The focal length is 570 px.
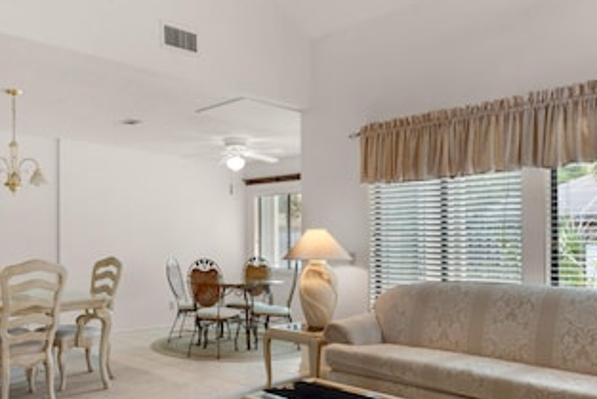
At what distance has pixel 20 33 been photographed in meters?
3.27

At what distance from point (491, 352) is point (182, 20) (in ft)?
9.95

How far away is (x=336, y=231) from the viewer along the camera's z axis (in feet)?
16.6

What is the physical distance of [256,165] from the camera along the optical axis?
8.42m

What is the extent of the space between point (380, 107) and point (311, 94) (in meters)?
0.73

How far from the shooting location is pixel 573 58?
388 cm

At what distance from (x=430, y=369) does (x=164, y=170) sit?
17.3ft

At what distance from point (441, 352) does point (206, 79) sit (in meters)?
2.51

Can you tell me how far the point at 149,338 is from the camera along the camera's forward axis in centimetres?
653

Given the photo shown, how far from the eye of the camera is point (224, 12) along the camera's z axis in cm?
443

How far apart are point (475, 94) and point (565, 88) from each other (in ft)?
2.11

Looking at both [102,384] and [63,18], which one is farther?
[102,384]

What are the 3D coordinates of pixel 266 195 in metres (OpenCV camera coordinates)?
(-0.51, -0.05, 8.50)

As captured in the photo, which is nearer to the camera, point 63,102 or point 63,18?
point 63,18

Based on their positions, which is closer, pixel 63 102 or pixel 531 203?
pixel 531 203

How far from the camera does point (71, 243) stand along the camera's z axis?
6.61 metres

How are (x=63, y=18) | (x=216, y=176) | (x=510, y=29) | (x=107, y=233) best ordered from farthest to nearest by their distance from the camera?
(x=216, y=176) → (x=107, y=233) → (x=510, y=29) → (x=63, y=18)

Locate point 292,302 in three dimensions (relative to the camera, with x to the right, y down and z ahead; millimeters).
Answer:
(-77, 1059, 5845)

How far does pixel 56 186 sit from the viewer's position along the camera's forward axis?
6485mm

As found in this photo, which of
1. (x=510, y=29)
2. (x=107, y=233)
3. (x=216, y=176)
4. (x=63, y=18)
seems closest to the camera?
(x=63, y=18)

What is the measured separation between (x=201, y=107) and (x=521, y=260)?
2898mm

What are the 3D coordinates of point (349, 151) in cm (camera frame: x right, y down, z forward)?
(42, -40, 500)

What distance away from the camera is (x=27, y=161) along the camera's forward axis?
615cm
